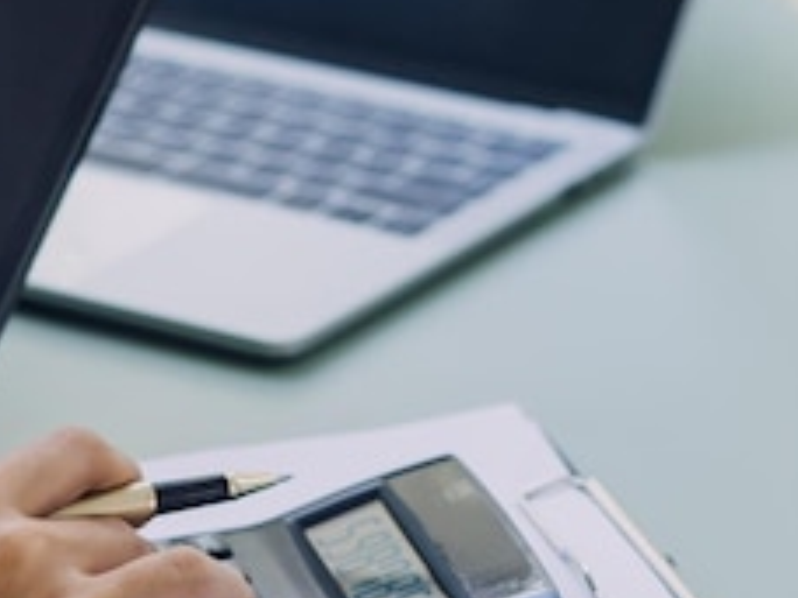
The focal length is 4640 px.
Tell me how far into the scene the clipboard metal clip at x=635, y=550 sits, measured from the camera.
A. 1114 mm
B. 710 mm
A
How much distance separates the camera from the laptop keyboard at x=302, y=145?
A. 684 mm
B. 171 mm
C. 342 mm
D. 1366 mm
D
